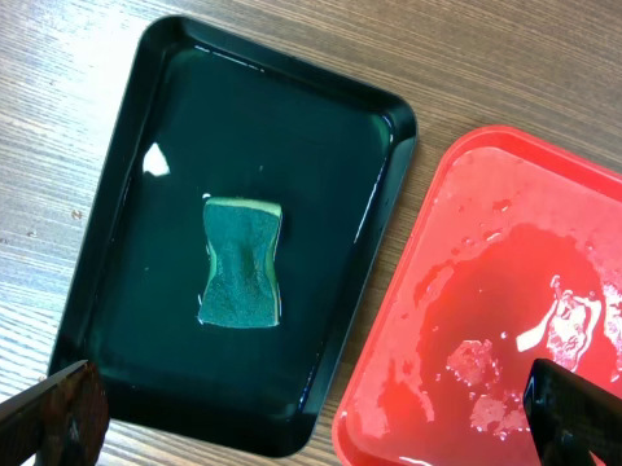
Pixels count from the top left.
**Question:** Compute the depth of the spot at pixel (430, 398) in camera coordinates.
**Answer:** 34.6 cm

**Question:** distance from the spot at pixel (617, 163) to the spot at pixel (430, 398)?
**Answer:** 24.7 cm

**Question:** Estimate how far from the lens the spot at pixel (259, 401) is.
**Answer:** 33.2 cm

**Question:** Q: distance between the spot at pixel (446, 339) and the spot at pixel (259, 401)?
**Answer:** 15.8 cm

